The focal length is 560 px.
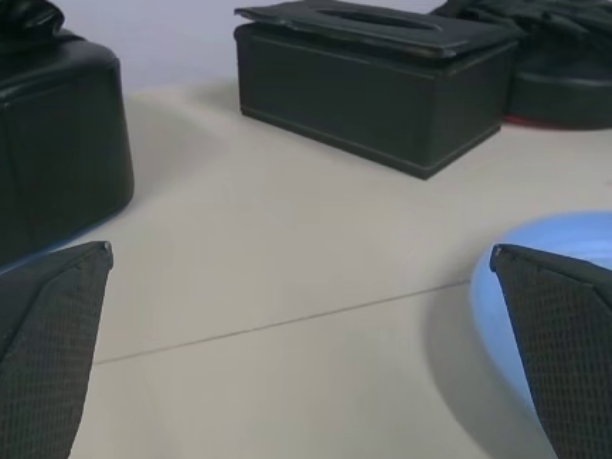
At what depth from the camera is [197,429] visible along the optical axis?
225mm

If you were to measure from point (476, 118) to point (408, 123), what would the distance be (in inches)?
2.70

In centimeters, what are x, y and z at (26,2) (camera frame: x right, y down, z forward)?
(-18.3, -15.0, 34.8)

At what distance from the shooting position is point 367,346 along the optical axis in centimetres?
26.6

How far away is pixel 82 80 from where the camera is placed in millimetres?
327

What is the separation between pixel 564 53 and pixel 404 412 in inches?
15.12

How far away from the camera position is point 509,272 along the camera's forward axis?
0.10 m

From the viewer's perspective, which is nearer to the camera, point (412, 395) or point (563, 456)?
point (563, 456)

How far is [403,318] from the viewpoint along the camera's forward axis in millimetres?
283

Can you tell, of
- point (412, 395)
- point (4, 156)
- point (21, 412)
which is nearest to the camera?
point (21, 412)

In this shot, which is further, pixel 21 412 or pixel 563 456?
pixel 563 456

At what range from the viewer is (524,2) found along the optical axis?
552mm

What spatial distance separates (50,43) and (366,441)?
314 millimetres

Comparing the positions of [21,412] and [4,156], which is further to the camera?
[4,156]

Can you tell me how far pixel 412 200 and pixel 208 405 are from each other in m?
0.21

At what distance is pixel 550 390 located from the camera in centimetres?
8.8

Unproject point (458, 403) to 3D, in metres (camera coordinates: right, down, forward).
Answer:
(0.062, 0.071, 0.237)

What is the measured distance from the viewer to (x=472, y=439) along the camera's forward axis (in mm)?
221

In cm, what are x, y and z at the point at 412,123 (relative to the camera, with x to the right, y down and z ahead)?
(7.5, -7.5, 40.7)

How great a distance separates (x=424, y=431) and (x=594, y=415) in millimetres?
157

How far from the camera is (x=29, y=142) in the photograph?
31.3 centimetres

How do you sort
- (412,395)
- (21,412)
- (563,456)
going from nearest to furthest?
1. (21,412)
2. (563,456)
3. (412,395)

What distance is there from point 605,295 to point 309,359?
0.632 feet
